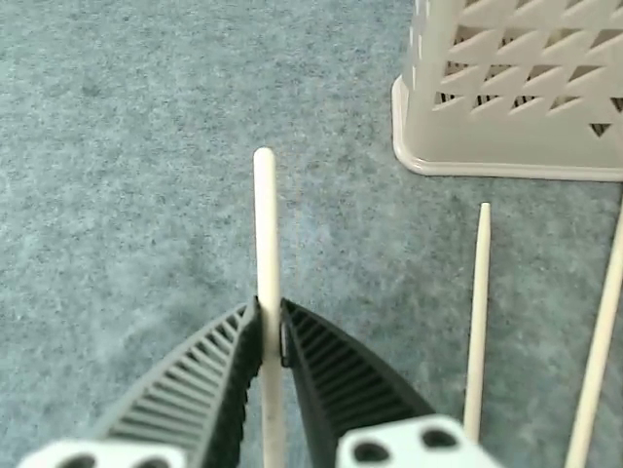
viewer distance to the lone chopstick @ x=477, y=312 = 18.9 centimeters
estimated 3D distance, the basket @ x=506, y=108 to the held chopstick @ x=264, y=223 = 12.2 centimeters
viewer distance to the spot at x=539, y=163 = 21.5 centimeters
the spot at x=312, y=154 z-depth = 23.4 centimeters
